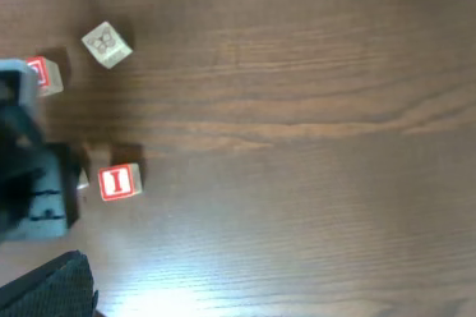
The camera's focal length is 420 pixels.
With columns numbered from the left edge, is the column shift that would bring the cube at (x=51, y=86) to the centre negative or positive?
Positive
Nudging the block at (x=107, y=47) sideways with fingers on its left side in the camera's view: away from the gripper or toward the gripper?
Toward the gripper
